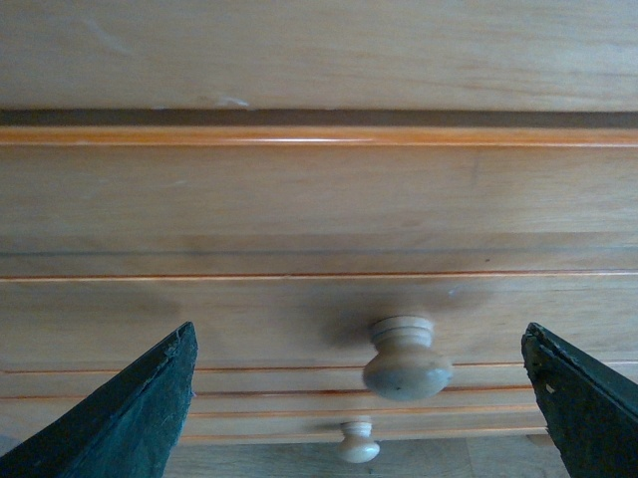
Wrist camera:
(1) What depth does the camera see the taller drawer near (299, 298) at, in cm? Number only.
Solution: 10
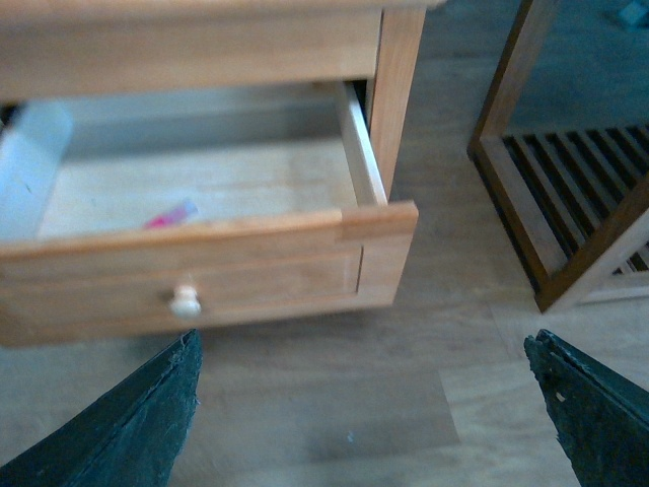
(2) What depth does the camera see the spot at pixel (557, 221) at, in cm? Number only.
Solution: 71
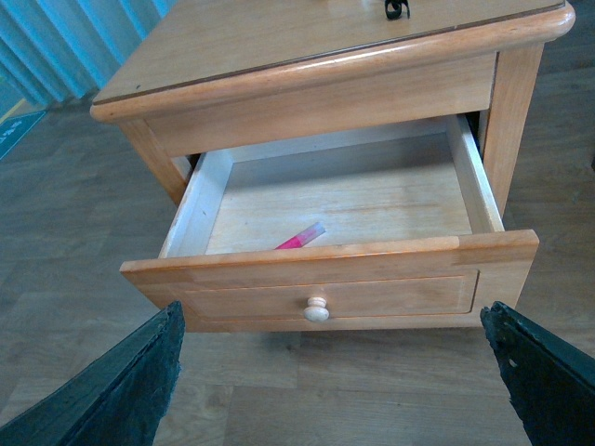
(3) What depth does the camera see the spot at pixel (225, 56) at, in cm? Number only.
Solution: 40
